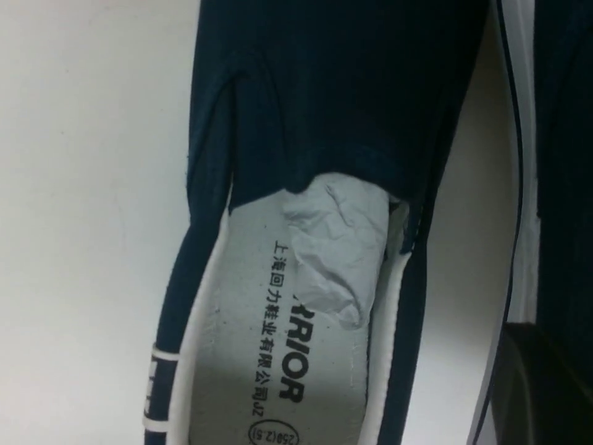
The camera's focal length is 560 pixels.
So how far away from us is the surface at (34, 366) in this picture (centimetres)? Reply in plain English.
The range from the camera to the surface at (34, 366) is 22.2 centimetres.
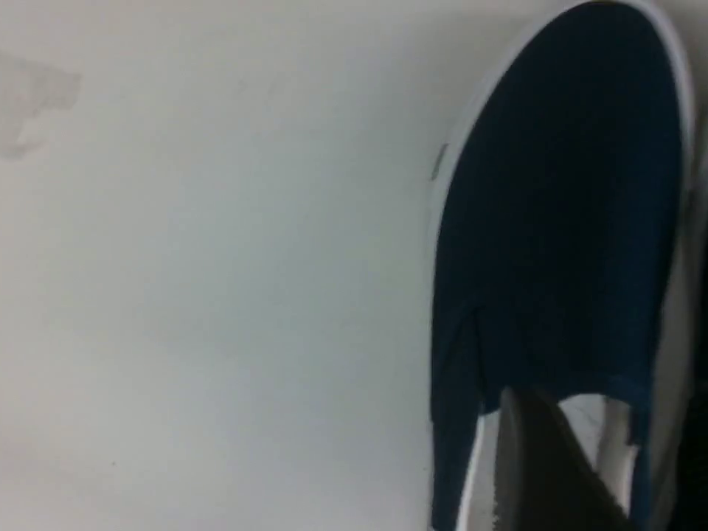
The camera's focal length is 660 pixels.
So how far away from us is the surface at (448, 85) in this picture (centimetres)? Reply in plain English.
The range from the camera to the surface at (448, 85) is 30.0 centimetres.
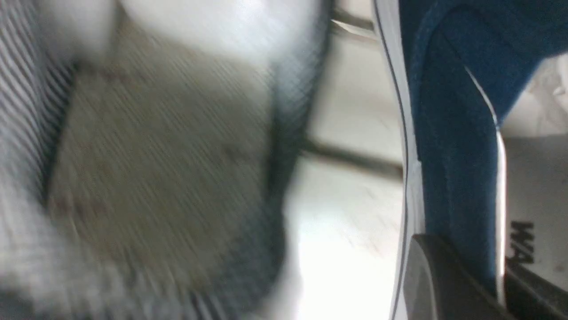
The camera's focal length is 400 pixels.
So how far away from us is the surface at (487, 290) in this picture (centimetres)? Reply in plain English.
The range from the camera to the surface at (487, 290) is 9.0 centimetres.
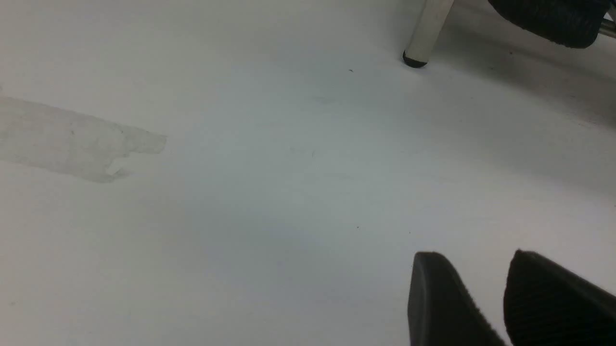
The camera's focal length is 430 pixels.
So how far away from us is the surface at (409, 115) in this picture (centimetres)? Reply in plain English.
The range from the camera to the surface at (409, 115) is 33.2 centimetres.
